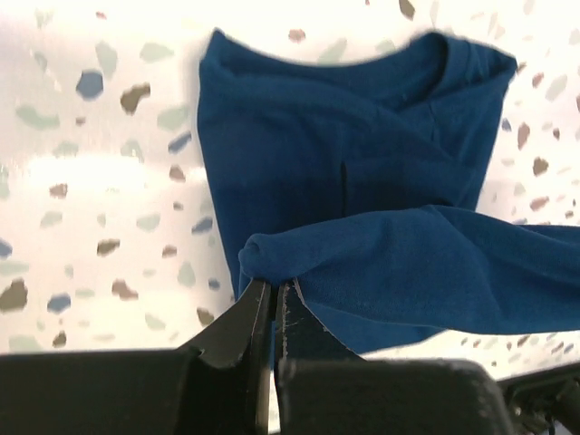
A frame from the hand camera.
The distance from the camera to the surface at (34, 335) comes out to 238 millimeters.
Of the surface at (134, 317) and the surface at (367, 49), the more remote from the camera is the surface at (134, 317).
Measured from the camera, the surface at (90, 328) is 248 millimeters away.
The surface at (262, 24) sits 196 millimeters from the camera.
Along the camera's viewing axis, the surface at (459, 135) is 254 millimeters out.
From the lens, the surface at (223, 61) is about 195 millimeters away.
